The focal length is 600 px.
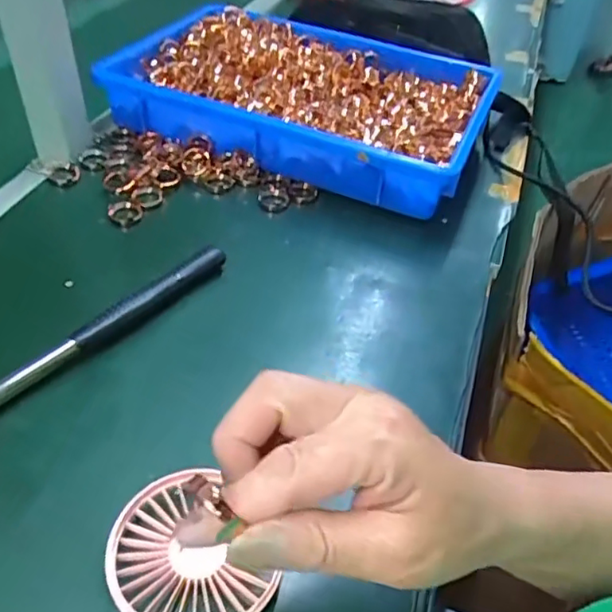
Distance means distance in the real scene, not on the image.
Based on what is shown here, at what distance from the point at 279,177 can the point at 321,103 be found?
113mm

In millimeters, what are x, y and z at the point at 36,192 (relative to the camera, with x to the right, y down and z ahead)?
(-233, -98, 515)

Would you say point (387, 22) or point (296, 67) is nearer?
point (296, 67)

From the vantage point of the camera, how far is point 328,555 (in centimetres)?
20.5

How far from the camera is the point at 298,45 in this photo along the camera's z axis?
66.4 centimetres

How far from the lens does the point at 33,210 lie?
498 mm

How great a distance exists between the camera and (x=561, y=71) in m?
2.248

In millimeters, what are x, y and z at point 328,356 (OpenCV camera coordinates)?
(16, 36, 423)

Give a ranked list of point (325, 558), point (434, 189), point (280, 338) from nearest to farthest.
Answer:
1. point (325, 558)
2. point (280, 338)
3. point (434, 189)

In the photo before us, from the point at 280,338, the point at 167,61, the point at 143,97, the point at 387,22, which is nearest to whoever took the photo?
the point at 280,338

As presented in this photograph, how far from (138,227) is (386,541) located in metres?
0.377

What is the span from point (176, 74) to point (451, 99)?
29.1cm

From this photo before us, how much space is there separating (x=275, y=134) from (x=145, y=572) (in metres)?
0.370

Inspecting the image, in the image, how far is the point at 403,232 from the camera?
0.529m

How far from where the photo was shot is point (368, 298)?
46.4cm

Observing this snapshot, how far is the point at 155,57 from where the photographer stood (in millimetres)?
613

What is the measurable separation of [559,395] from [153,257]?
0.368 m

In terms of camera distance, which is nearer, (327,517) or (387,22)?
(327,517)

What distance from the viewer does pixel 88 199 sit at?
1.712 feet

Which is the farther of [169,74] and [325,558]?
[169,74]

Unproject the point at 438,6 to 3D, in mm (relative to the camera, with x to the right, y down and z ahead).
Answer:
(153, -347, 685)

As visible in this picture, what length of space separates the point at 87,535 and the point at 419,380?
0.752 feet

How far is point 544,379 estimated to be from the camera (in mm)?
529
